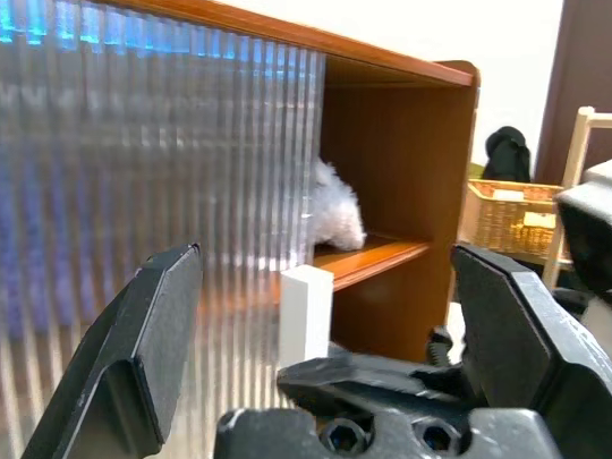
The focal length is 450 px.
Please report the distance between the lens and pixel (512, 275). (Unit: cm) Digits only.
8.9

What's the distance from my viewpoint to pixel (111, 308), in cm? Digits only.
7.8

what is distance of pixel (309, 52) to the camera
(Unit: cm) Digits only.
26.0

